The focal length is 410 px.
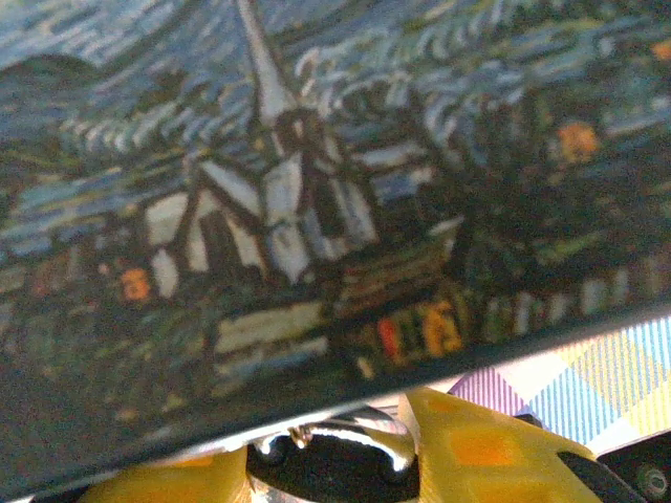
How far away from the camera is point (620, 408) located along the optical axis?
0.562m

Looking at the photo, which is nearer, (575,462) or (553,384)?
(575,462)

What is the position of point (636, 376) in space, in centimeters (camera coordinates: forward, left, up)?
(55.7, -42.1, -17.0)

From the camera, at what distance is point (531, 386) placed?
0.647m

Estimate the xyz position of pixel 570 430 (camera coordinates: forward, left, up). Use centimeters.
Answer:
(59.6, -35.3, -26.0)

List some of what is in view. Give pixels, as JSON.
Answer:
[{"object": "silver shackle", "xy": [367, 436]}, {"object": "swirly painting", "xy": [315, 189]}]

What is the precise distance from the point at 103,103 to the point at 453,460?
8.2 centimetres

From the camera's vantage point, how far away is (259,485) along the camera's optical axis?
0.242ft

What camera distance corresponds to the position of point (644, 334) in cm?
56.2

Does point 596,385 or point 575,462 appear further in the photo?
point 596,385

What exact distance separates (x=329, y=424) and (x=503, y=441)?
0.030 m

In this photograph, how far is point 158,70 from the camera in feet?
0.230

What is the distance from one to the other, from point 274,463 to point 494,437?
0.129 ft

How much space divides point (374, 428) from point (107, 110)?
0.076 meters

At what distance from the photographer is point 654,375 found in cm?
54.5

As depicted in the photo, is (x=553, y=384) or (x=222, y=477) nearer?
(x=222, y=477)

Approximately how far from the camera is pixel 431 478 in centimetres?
6.0

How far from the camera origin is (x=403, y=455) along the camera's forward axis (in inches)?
3.08
